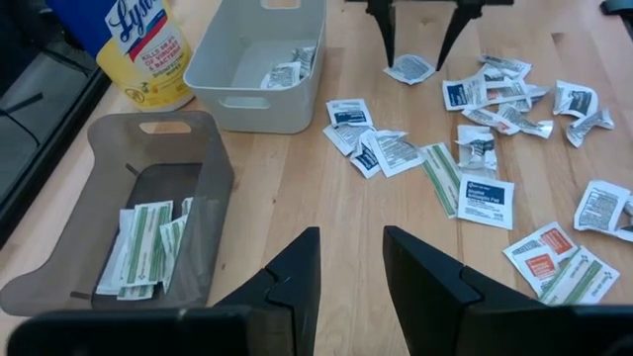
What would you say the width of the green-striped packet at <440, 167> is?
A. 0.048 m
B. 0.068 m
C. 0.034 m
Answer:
C
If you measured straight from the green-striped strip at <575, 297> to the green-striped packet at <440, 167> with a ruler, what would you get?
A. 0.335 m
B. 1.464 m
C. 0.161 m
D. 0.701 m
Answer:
C
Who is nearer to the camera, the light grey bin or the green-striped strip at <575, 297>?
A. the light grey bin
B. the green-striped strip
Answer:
B
